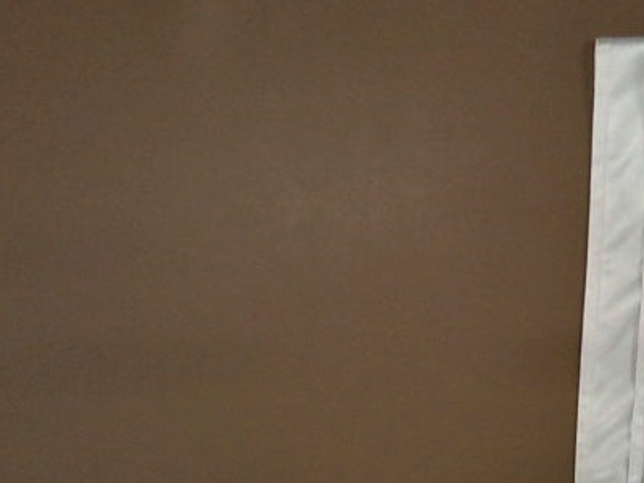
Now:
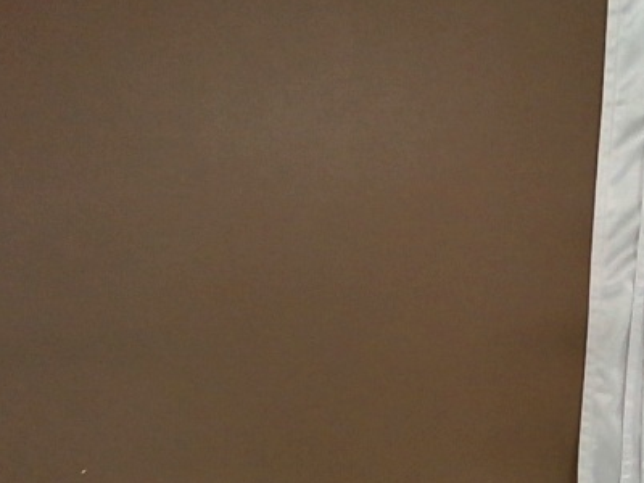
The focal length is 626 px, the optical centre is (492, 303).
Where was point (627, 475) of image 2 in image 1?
out of view
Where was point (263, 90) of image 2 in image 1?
[203, 245]
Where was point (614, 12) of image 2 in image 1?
[599, 160]
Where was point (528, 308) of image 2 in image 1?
out of view
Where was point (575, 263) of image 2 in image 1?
[558, 442]
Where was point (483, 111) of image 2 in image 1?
[450, 270]
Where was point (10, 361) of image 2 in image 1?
out of view
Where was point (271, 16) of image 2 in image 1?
[212, 165]
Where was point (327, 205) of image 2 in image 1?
[273, 371]
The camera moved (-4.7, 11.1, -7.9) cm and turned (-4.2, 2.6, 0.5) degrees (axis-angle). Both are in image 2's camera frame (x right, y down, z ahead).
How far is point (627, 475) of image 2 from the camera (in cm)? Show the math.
In image 1: out of view, so can't triangulate
Depth: about 62.8 cm
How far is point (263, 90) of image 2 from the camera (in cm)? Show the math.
In image 1: (203, 245)
Lens distortion: small
With the camera's turn undone = (203, 245) rotated by (4.2, -2.6, -0.5) degrees = (164, 199)
Shift in y = 199 - 90 = 109 px
Pixels from centre = 199 - 303 = -104 px
Depth = (focal length * move down - pixels from centre * move ahead) / shift = (626 * 11.1 - (-104) * (-7.9)) / 109 = (6948.6 - 821.6) / 109 = 6127 / 109 = 56.2 cm
